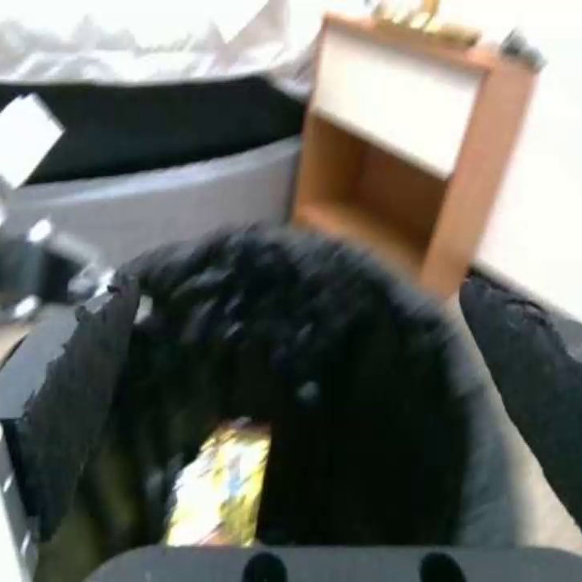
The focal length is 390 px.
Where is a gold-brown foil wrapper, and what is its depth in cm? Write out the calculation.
Pixel: (217, 494)
Opposite edges: (176, 479), (261, 493)
Span in the image = sqrt((261 - 176)^2 + (493 - 479)^2) = 86 px
Actual span: about 6.9 cm
Distance = focal length * actual span / span in the image = 390 * 6.9 / 86 = 31.3 cm
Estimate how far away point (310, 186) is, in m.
1.088
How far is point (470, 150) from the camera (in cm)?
77.7
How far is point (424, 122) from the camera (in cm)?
79.0
